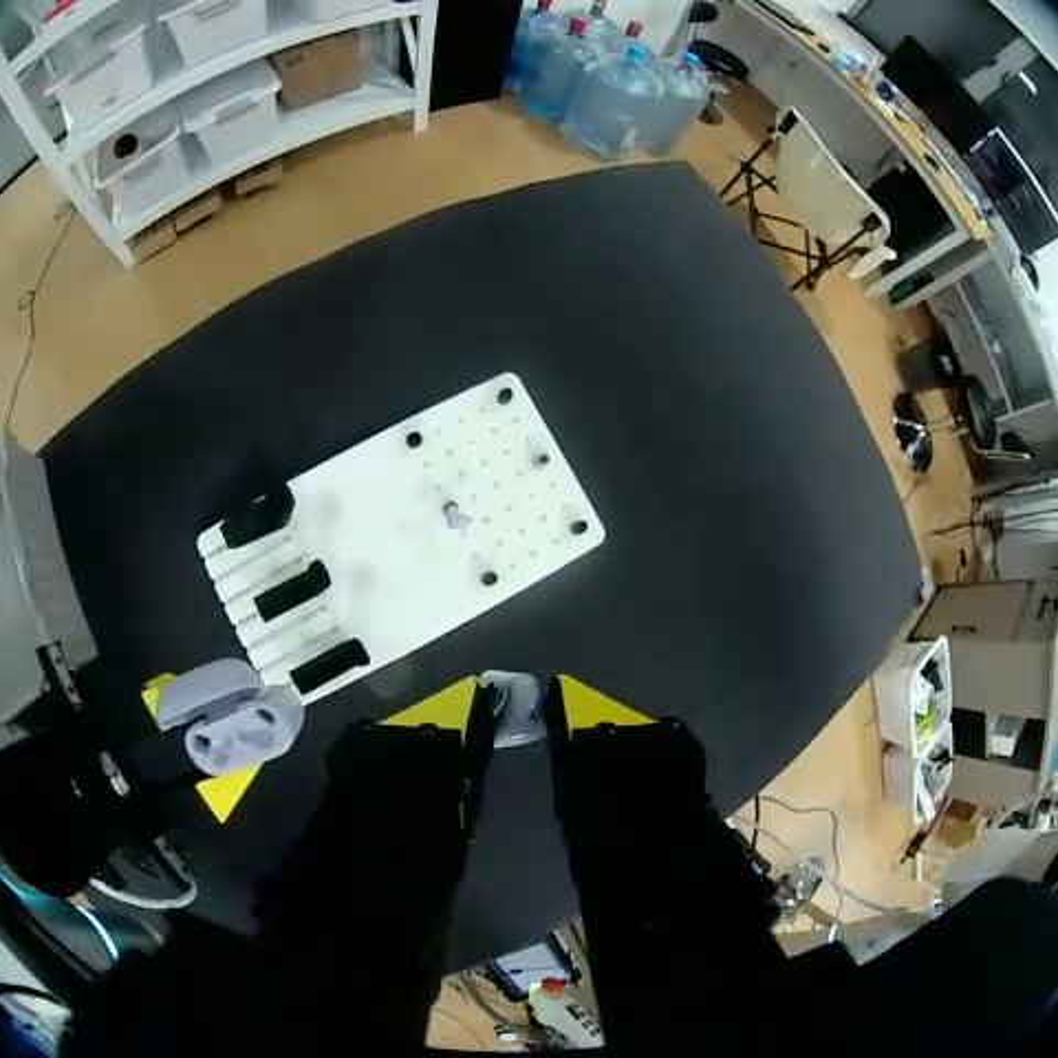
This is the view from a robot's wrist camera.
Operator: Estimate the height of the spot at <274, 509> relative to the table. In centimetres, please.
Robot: 3.4 cm
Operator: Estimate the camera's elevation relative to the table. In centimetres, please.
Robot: 35.9 cm
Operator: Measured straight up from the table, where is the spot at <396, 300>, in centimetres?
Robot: 0.0 cm
